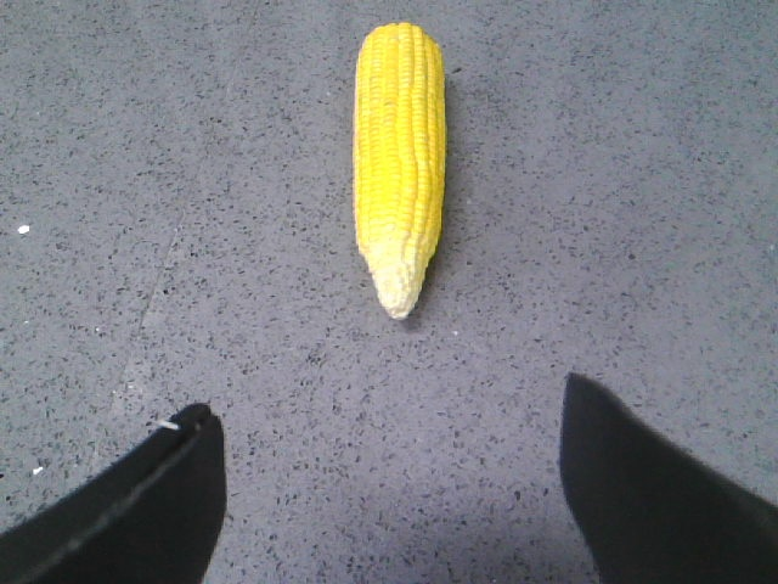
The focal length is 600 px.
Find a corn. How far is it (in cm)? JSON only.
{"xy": [398, 108], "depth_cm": 30.3}
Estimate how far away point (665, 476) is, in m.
0.082
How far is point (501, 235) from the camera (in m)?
0.316
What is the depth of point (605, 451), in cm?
9.8
